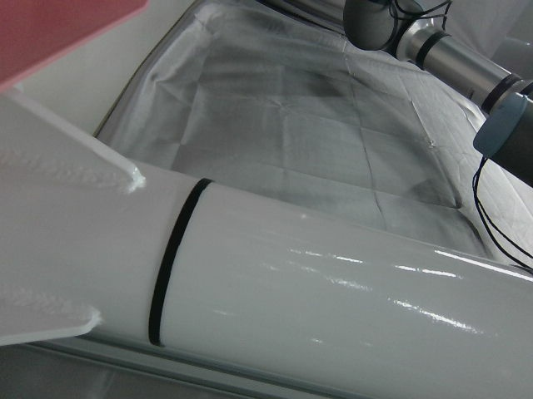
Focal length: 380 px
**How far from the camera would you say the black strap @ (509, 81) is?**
777 mm.

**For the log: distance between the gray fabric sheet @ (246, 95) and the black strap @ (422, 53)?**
419 mm.

